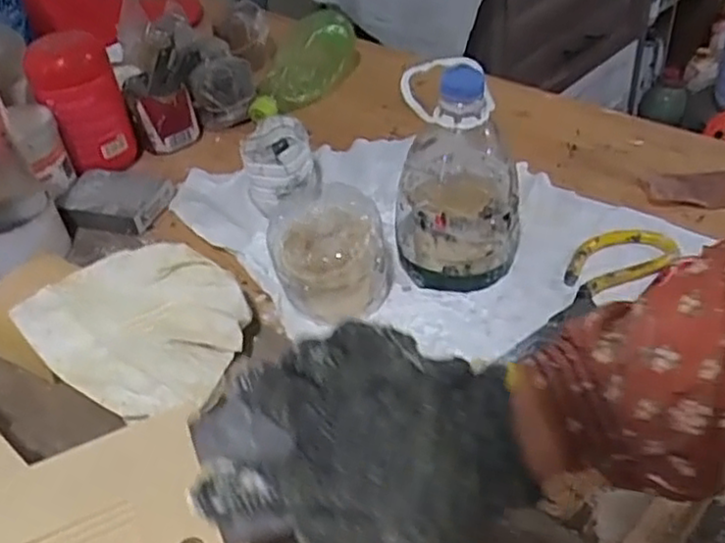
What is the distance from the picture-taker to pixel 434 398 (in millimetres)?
303

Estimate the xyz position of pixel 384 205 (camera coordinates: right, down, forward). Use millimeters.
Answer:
(21, -63, 671)

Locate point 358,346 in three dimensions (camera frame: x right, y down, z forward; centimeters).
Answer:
(-0.2, 3.7, 34.6)

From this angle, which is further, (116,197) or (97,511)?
(116,197)

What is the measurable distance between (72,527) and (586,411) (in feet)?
0.894

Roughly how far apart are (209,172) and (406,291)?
11.23 inches

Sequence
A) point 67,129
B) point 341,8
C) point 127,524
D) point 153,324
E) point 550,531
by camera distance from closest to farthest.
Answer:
point 127,524, point 550,531, point 153,324, point 67,129, point 341,8

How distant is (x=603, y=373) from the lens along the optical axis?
0.985 ft

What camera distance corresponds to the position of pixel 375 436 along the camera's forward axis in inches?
12.06

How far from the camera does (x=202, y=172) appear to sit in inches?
29.18

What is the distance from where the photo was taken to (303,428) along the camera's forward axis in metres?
0.323

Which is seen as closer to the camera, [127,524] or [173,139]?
[127,524]

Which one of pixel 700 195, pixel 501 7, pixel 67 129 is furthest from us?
pixel 501 7

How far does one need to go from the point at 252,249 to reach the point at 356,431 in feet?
1.129

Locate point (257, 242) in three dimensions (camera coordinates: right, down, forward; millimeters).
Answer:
(-96, -26, 641)

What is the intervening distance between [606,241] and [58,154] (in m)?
0.527

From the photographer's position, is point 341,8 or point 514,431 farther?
point 341,8

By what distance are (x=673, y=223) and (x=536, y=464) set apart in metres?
0.382

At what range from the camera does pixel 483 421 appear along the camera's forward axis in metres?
0.308

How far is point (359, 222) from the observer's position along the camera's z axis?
52.8 centimetres

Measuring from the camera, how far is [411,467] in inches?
11.79

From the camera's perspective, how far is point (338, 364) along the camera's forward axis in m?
0.336

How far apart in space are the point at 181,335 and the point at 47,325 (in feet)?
0.335
